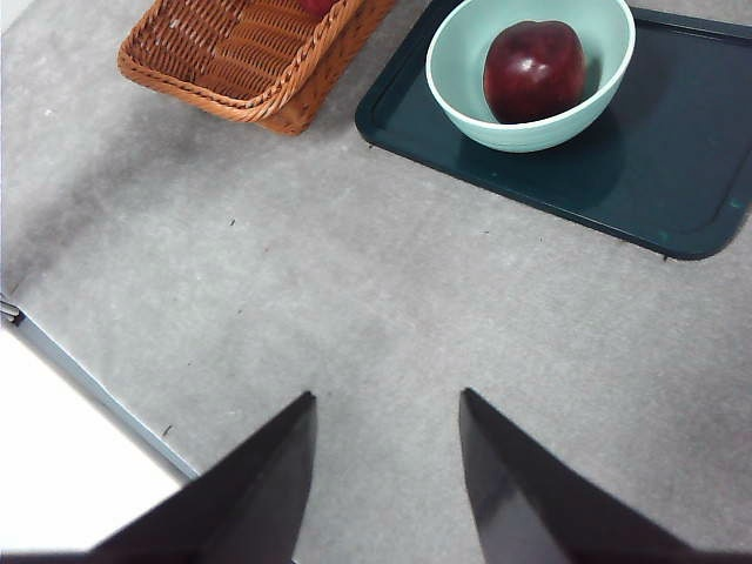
Q: my fingertips and the plum at (535,69), less than 4.5 inches apart? Answer yes or no.
A: No
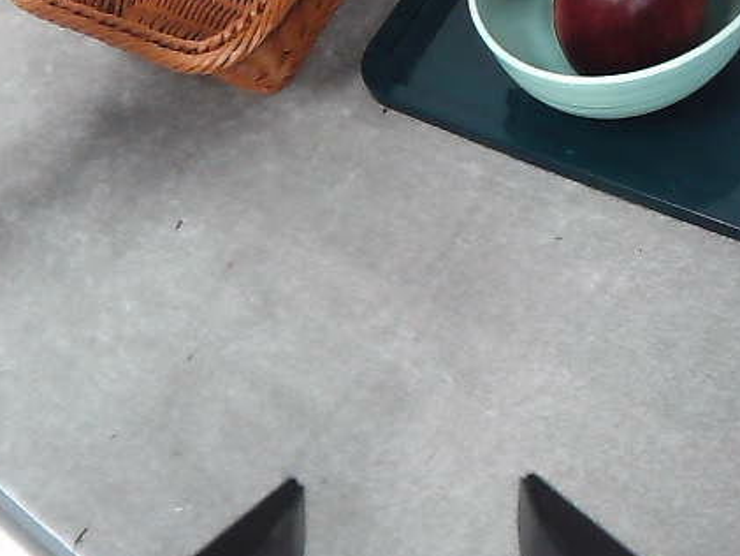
Q: my fingertips and the plum at (631,13), less than 24 inches apart? Answer yes or no.
A: Yes
